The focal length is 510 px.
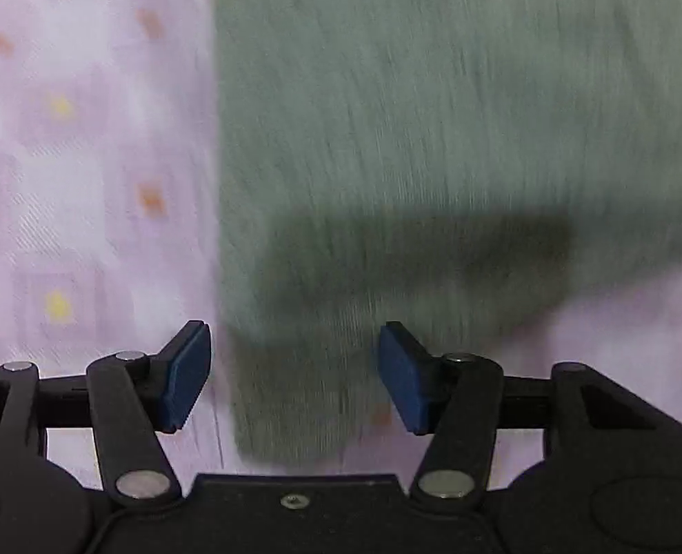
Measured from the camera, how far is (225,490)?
0.210 ft

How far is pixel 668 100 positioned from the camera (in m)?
0.202

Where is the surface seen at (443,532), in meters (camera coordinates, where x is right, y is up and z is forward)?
(0.013, -0.032, 0.058)

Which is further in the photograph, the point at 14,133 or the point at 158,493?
the point at 14,133

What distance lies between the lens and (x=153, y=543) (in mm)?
53

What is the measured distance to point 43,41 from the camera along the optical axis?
18.1 centimetres

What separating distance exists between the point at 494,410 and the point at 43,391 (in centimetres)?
8.5

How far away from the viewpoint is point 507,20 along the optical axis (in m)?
0.196

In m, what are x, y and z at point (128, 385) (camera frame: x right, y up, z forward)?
(-0.039, -0.021, 0.091)

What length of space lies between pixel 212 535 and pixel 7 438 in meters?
0.039

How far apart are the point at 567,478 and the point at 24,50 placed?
240mm

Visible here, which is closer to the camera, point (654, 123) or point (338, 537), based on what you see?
point (338, 537)

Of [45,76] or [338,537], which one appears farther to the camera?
[45,76]

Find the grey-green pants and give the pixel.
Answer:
[465, 94]

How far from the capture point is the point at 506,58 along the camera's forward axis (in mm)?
192

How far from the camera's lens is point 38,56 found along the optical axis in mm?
180

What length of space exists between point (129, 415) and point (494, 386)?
66 mm

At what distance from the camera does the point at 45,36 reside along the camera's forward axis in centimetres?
18.2
